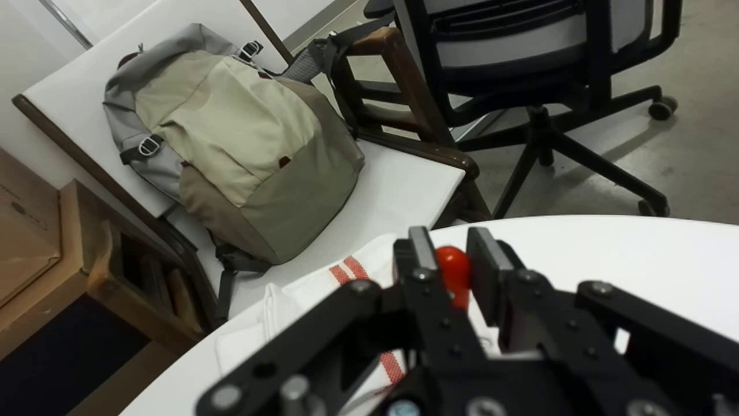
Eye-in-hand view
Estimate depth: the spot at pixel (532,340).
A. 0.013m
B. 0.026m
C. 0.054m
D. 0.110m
D

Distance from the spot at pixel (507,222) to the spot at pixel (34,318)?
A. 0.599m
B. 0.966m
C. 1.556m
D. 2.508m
A

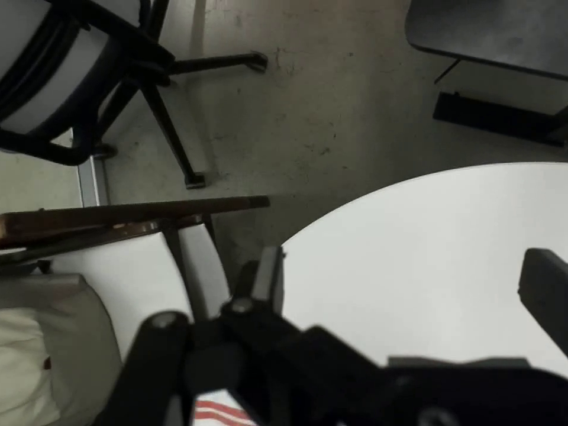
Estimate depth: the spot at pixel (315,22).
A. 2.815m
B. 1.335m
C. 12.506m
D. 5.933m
B

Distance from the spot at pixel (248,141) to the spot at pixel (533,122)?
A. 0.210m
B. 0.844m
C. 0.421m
B

